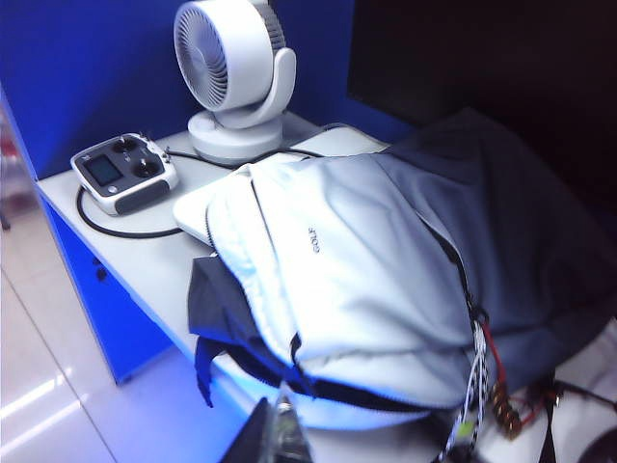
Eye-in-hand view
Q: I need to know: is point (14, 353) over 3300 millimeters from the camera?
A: No
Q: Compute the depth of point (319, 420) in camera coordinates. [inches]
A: 19.5 inches
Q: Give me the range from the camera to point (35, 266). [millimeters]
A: 1722 millimeters
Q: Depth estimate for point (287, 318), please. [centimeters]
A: 45.6 centimeters
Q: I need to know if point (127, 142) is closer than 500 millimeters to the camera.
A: No
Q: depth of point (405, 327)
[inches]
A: 18.0 inches
